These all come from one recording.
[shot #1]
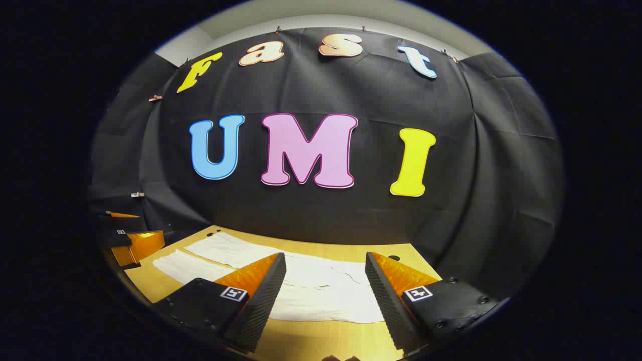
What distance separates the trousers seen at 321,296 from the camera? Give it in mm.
Looks like 340 millimetres.

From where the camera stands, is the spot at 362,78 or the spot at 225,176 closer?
The spot at 362,78 is nearer the lens.

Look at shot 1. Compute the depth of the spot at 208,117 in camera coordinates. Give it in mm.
That's 523 millimetres.

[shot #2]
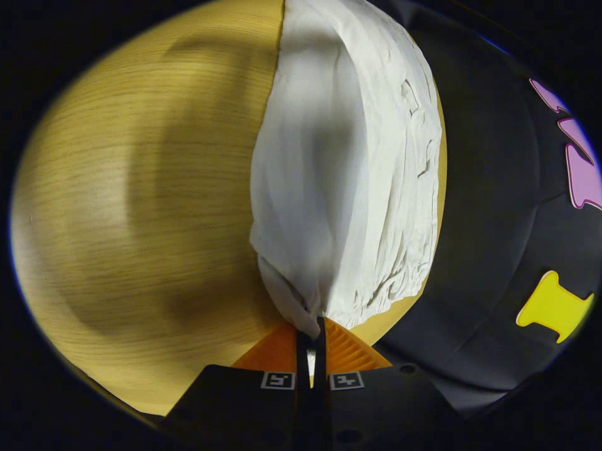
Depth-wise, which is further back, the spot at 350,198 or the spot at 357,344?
The more distant is the spot at 350,198.

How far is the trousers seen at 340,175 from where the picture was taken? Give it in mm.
Depth: 113 millimetres.

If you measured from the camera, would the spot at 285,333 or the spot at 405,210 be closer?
Looks like the spot at 285,333.

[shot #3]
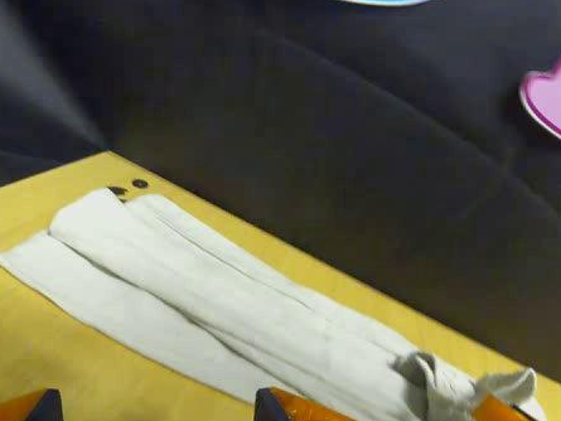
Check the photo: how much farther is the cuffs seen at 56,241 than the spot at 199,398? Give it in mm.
66 millimetres more distance.

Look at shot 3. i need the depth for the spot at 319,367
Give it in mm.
The depth is 348 millimetres.

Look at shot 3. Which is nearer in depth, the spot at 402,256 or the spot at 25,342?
The spot at 25,342, it seems.

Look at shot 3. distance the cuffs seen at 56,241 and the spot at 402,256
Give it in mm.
roughly 409 millimetres

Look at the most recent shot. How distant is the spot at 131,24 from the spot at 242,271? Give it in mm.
The distance is about 350 millimetres.

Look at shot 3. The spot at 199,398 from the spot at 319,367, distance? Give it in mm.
Around 124 millimetres, point to point.

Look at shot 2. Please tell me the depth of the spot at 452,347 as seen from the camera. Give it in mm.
About 312 millimetres from the camera.

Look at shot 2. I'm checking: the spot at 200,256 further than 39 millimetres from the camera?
yes

